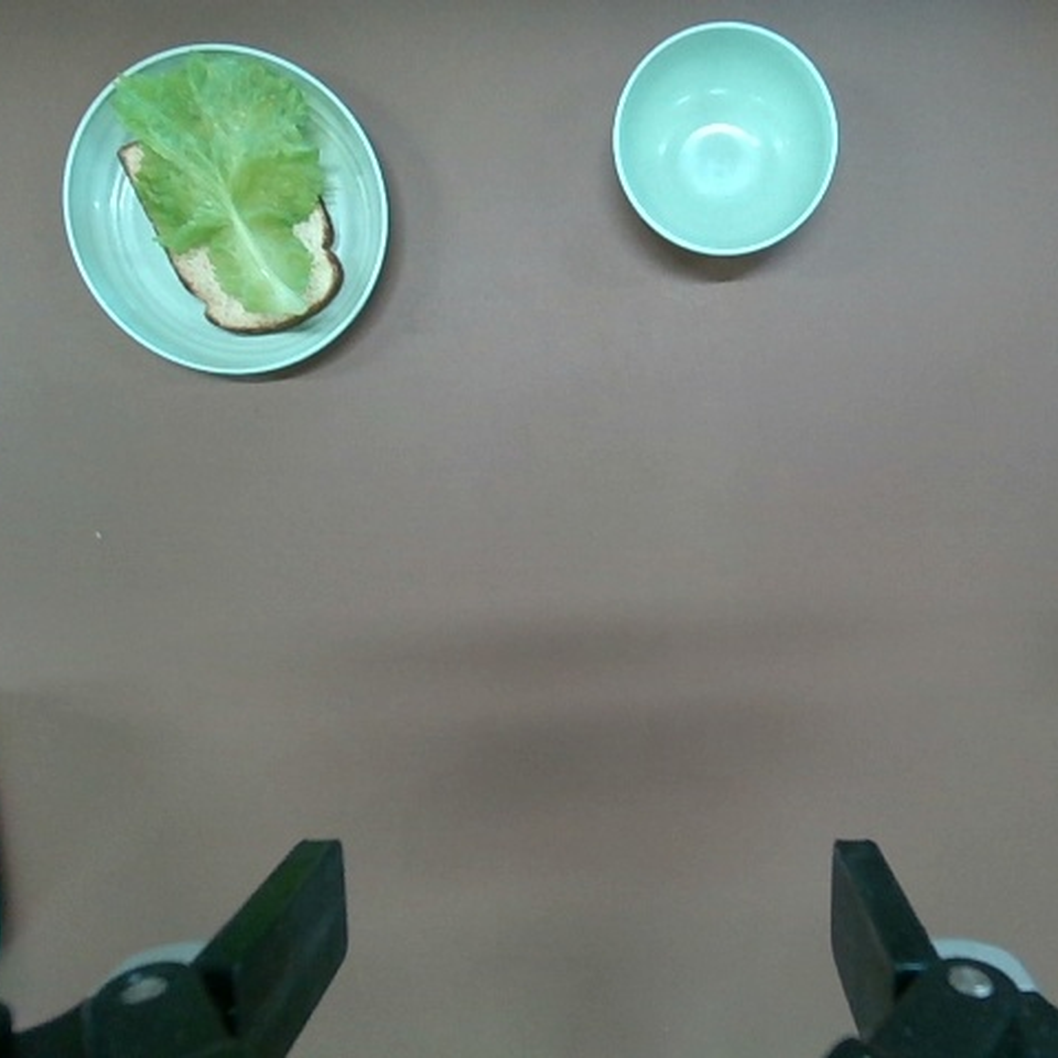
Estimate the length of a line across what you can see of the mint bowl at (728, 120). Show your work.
Real span ≈ 13.5 cm
Edge pixels: (613, 138), (836, 138)
Apparent span = 836 - 613 = 223 px
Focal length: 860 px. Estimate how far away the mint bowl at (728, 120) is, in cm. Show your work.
Depth = focal length * real span / apparent span = 860 * 13.5 / 223 = 52.1 cm
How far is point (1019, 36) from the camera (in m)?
0.556
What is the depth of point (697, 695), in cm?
60.7
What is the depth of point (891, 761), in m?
0.618
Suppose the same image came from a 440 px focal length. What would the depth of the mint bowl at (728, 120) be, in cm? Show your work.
Depth = focal length * real span / apparent span = 440 * 13.5 / 223 = 26.6 cm
